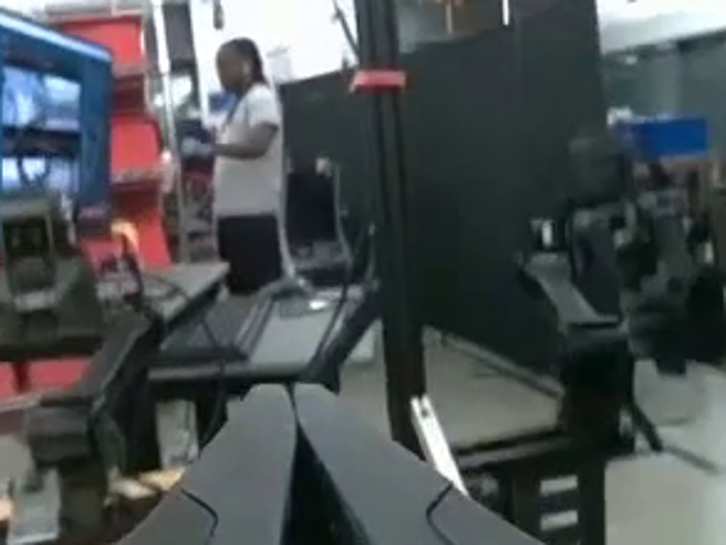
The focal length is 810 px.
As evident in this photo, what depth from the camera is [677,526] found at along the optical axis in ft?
8.74

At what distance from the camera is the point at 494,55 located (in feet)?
11.85

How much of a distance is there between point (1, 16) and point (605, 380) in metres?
1.08

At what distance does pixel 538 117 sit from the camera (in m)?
3.40

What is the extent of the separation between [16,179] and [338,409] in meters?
1.44

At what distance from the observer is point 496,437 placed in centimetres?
102.0

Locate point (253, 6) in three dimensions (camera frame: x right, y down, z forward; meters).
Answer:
(-0.686, -1.648, 4.928)

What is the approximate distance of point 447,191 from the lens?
388.9cm

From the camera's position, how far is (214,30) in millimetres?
4876

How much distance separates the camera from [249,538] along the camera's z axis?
63 millimetres

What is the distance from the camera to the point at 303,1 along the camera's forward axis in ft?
16.36

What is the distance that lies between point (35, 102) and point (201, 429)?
0.68 meters

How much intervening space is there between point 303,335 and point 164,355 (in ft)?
0.84

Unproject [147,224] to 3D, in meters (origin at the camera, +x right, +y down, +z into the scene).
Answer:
(-0.717, -0.161, 2.585)

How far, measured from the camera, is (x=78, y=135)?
1.63 metres

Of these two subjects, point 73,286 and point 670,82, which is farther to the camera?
point 670,82

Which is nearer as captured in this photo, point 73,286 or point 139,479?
point 73,286

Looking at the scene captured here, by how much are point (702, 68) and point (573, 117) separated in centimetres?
252.2

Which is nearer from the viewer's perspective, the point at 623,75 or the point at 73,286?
the point at 73,286

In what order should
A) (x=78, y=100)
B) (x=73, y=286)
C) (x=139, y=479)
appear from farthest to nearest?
(x=78, y=100), (x=139, y=479), (x=73, y=286)

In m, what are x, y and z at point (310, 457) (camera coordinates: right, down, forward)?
(-0.006, 0.020, 0.087)

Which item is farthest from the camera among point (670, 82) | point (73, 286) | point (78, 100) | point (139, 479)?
point (670, 82)

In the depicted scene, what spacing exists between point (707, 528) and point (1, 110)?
238.4cm
